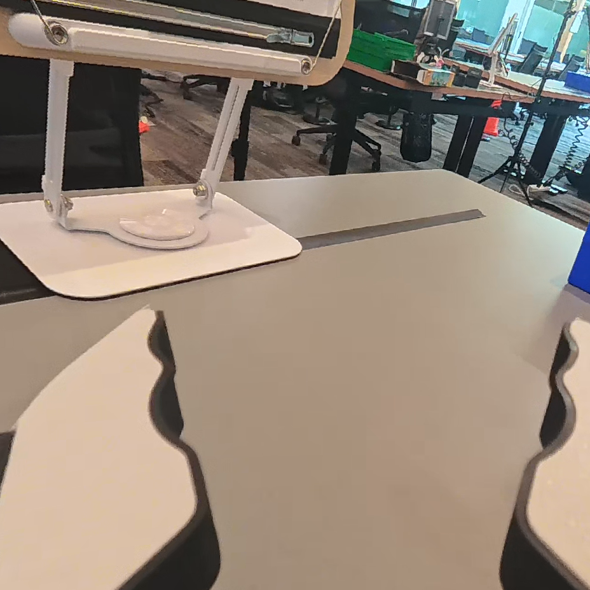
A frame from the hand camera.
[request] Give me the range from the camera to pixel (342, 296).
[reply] I'd say 44.1 cm.
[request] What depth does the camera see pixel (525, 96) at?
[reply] Close to 293.9 cm.
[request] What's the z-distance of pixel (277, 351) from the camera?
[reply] It's about 35.7 cm away.
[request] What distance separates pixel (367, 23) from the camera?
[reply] Close to 387.4 cm.
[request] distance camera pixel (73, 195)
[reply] About 52.7 cm from the camera.
